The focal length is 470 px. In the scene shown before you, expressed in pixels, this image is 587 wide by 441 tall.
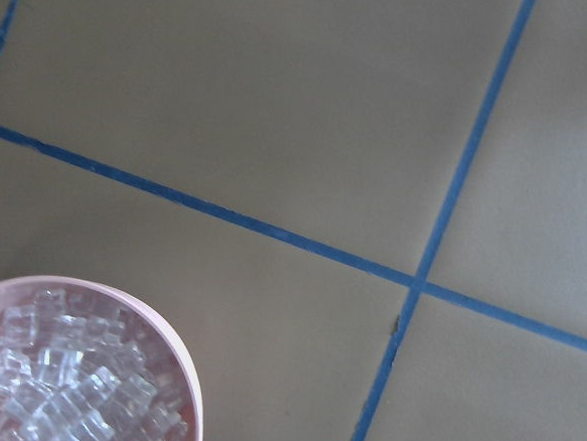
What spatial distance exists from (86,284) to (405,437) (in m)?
0.280

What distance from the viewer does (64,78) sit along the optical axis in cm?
39.6

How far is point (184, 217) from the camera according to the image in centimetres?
39.1

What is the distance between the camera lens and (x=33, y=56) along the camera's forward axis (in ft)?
1.301

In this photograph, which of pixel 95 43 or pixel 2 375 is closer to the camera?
pixel 2 375

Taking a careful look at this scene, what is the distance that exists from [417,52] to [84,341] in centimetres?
34.4

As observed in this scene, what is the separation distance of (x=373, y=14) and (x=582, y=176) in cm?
22.2

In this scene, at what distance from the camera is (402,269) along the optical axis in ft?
1.271

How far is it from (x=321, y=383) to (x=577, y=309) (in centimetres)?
22.3

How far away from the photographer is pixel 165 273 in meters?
0.391

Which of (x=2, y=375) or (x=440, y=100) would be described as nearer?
(x=2, y=375)

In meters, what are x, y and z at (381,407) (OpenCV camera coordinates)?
(0.073, 0.156, 0.386)

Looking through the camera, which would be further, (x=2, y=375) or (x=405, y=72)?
(x=405, y=72)

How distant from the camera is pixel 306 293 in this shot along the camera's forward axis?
0.389 meters

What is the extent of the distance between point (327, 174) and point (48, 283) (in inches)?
8.70

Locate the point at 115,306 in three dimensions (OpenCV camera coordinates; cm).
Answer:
(-12.7, 6.2, 33.4)

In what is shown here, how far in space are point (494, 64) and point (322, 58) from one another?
144 mm

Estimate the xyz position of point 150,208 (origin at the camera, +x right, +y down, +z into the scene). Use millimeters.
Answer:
(-120, -10, 392)

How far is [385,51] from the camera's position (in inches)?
15.40

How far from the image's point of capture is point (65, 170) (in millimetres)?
394

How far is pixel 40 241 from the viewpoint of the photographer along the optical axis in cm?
39.3
